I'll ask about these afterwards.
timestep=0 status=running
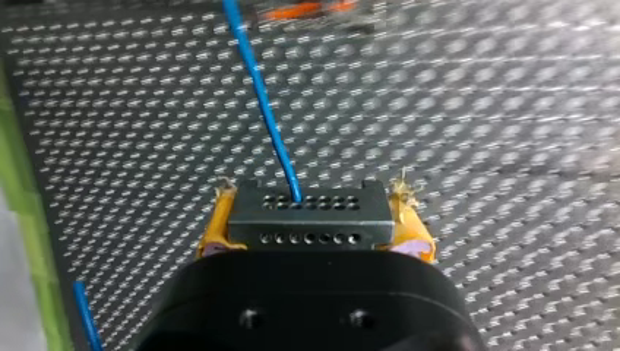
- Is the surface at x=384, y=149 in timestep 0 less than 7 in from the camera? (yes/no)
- no
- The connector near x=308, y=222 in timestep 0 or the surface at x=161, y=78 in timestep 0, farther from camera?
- the surface at x=161, y=78 in timestep 0
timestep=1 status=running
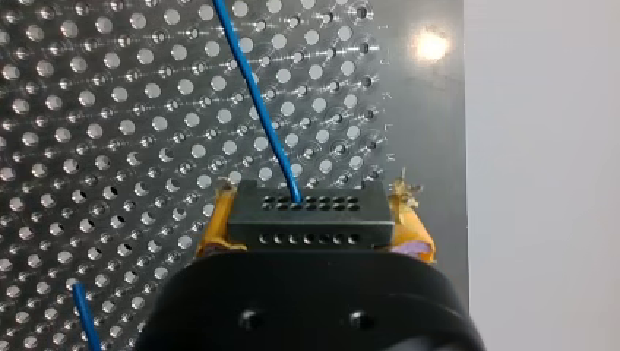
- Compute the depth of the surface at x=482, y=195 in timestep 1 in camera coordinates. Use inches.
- about 12.2 in
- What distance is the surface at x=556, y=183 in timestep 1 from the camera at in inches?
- about 12.3 in
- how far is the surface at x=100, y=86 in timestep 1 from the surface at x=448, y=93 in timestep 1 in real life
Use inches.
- about 8.3 in
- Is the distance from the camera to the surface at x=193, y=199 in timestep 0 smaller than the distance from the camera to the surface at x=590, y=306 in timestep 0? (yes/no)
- no
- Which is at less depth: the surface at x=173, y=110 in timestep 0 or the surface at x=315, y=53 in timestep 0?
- the surface at x=315, y=53 in timestep 0
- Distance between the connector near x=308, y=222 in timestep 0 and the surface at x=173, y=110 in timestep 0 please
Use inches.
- about 12.4 in
